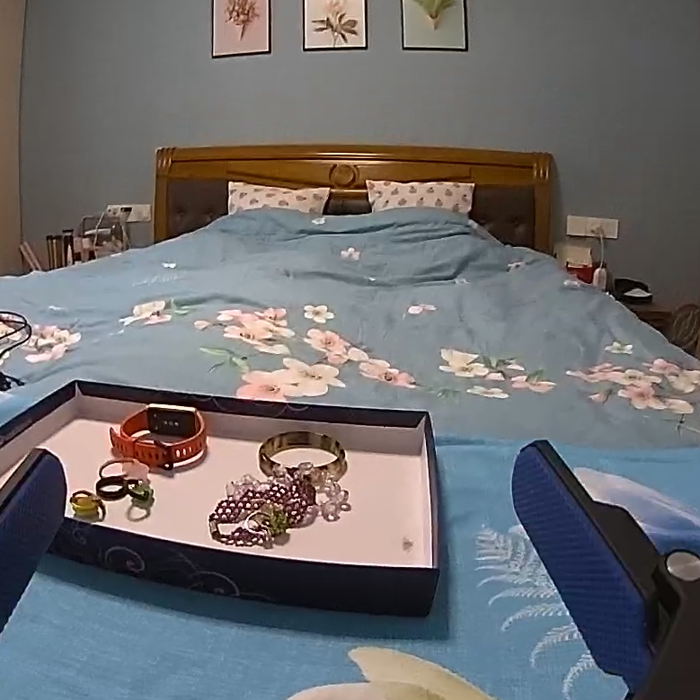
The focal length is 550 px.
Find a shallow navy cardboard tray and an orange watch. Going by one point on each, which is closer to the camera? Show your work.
Shallow navy cardboard tray: at (210, 567), depth: about 24.3 cm
Orange watch: at (155, 425), depth: about 41.8 cm
Comparison: 24.3 < 41.8
Closer: shallow navy cardboard tray
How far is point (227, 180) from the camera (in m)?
2.44
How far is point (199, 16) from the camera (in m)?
2.42
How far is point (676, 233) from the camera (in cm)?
206.9
